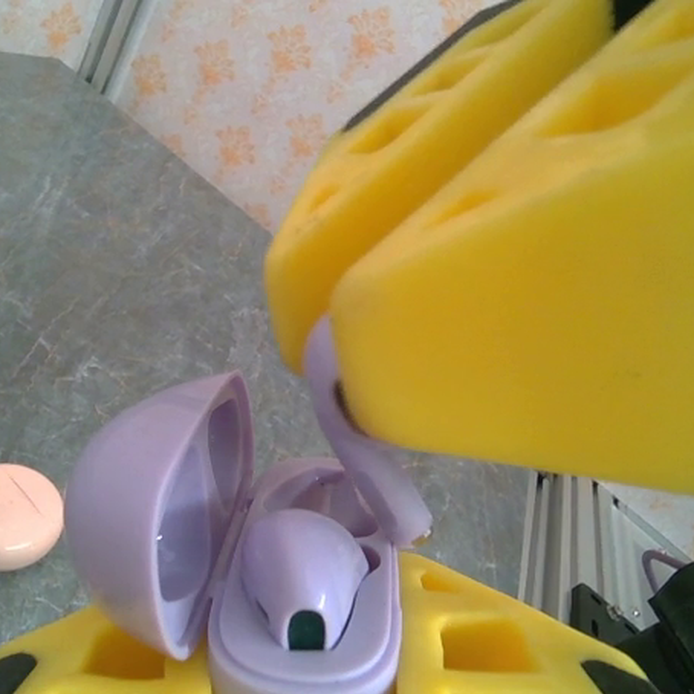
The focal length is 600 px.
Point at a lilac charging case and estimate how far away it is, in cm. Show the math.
Pixel: (162, 492)
Endpoints: (136, 636), (411, 486)
Apparent size = √((411 − 136)² + (636 − 486)²) = 313 px
Actual size ≈ 3.3 cm
Depth = focal length × actual size ÷ apparent size = 600 × 3.3 ÷ 313 = 6.3 cm
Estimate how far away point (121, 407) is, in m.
0.365
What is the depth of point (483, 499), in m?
0.523
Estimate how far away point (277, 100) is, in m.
0.684
